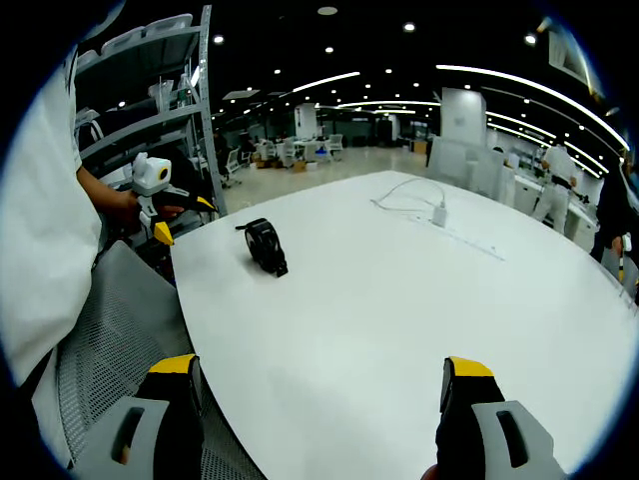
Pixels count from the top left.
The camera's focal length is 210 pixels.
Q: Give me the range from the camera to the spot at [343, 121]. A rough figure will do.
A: 4.7 m
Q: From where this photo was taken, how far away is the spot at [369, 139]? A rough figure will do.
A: 4.8 m
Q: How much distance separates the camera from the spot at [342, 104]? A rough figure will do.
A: 4.5 m
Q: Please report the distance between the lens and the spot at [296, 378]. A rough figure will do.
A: 0.2 m
